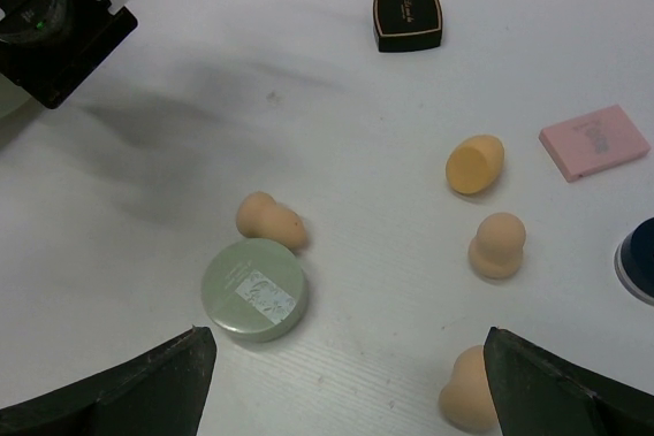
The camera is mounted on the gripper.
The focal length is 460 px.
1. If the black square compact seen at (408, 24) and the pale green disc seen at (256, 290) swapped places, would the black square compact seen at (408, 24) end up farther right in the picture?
no
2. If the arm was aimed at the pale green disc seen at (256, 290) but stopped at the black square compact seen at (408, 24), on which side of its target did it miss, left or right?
right
